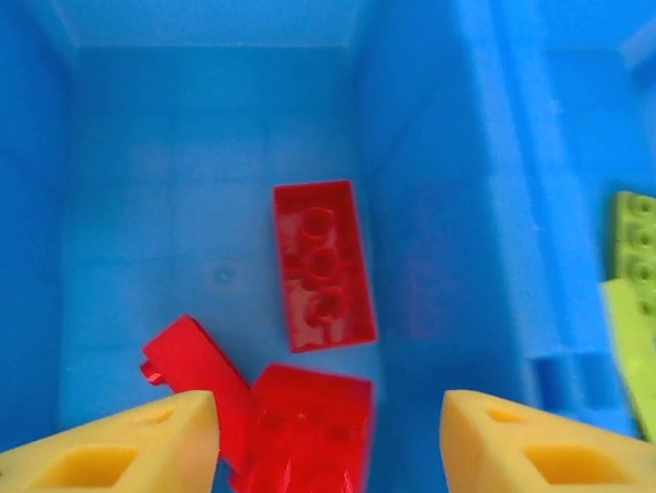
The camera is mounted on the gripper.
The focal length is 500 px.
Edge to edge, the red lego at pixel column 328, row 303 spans 3.1 cm.
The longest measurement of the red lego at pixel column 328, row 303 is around 6.3 cm.
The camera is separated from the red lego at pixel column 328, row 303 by 19.2 cm.
